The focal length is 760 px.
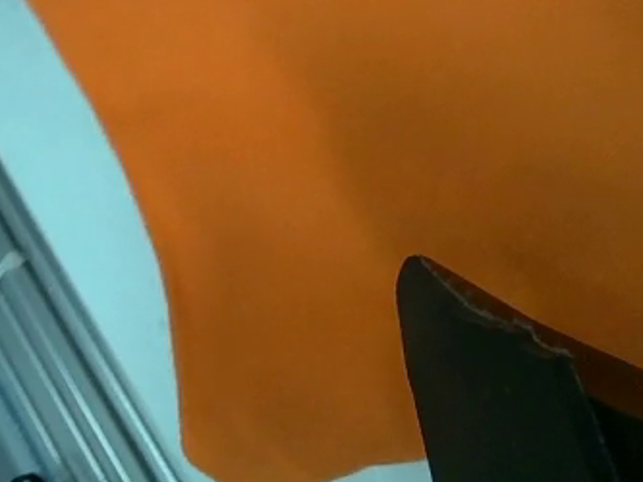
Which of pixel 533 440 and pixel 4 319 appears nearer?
pixel 533 440

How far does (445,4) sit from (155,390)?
0.217 m

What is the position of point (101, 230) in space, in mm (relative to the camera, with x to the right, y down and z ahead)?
(-95, -5, 318)

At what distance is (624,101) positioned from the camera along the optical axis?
16.1cm

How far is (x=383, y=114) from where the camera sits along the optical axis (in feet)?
0.628

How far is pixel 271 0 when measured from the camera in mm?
203

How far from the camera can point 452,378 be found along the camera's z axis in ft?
0.409

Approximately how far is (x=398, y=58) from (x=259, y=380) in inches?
3.90

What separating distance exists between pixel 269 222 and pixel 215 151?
2.9 cm

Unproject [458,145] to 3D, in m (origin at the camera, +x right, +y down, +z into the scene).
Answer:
(0.032, -0.023, 0.183)

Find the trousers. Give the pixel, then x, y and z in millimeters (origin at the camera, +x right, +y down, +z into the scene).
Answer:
[408, 6], at (20, -55, 179)

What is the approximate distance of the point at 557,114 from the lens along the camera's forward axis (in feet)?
0.554

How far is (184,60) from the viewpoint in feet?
0.746

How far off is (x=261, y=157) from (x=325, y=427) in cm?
7.8

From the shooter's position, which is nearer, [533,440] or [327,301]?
[533,440]

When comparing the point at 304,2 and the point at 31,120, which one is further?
the point at 31,120

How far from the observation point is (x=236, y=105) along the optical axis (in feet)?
0.722

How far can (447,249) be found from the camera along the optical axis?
192 millimetres
